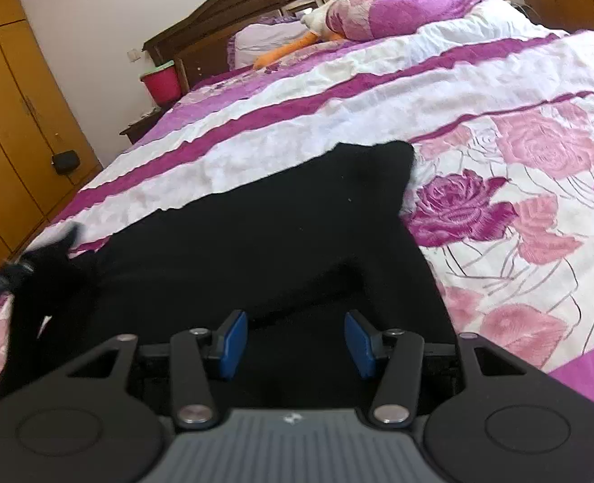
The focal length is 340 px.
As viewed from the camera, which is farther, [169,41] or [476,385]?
[169,41]

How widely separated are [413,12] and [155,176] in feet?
2.857

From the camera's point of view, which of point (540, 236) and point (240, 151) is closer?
point (540, 236)

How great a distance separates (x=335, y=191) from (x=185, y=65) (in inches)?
82.27

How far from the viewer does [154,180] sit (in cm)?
57.0

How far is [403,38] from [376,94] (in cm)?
35.3

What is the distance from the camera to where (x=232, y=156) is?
1.575 ft

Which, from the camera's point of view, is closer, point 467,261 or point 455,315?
point 455,315

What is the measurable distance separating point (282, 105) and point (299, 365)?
57.2 centimetres

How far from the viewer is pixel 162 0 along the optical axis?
1706 mm

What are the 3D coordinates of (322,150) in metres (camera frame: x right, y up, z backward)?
(0.031, 0.111, -0.401)

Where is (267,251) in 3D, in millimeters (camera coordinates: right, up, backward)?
(-24, -8, -274)

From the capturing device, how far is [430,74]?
43.3 cm

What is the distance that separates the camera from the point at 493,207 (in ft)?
0.716

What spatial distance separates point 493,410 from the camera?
51 mm

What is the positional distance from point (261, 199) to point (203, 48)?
1.991m

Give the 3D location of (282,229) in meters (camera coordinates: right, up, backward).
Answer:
(-0.013, 0.010, -0.291)

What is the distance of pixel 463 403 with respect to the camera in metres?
0.055

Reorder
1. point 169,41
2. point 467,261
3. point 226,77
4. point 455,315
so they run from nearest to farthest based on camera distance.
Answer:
point 455,315, point 467,261, point 226,77, point 169,41

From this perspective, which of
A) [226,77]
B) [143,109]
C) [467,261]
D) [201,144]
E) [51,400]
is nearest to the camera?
[51,400]

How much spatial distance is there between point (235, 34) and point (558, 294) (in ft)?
7.049

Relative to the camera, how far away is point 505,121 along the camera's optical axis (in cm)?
28.8

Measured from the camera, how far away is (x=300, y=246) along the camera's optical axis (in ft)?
0.857
